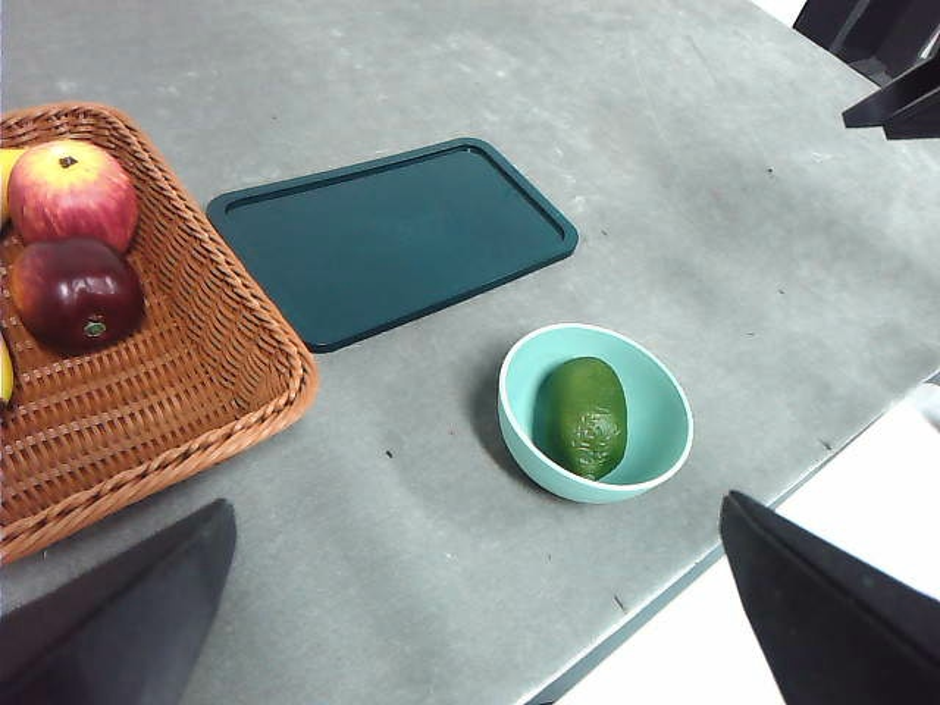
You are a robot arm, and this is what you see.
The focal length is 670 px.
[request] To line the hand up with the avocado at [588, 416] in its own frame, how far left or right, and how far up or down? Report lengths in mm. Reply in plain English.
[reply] To line the gripper up with the avocado at [588, 416] in its own frame, it should move 63 mm right and 104 mm down.
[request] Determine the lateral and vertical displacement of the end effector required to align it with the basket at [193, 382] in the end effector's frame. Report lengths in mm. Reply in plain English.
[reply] The in-plane displacement from the gripper axis to the basket at [193, 382] amounts to 171 mm left and 83 mm down.
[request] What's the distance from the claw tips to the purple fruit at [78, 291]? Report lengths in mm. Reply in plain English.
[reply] About 322 mm from the purple fruit at [78, 291].
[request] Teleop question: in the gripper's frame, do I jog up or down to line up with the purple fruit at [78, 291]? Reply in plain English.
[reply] In the gripper's frame, the vertical direction toward the purple fruit at [78, 291] is down.
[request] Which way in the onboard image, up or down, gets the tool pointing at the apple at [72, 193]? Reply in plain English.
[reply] Shift up, then it points at the apple at [72, 193].
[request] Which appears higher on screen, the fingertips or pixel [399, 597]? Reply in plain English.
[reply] The fingertips are higher in the image.
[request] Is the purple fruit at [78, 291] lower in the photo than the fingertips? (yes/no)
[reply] No.
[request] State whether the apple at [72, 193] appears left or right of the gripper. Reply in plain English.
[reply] left
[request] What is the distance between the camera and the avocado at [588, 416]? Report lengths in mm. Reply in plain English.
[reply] It's about 397 mm away.
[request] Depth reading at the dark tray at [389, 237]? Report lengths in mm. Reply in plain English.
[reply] 518 mm.
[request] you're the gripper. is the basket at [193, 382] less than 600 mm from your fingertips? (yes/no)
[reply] yes
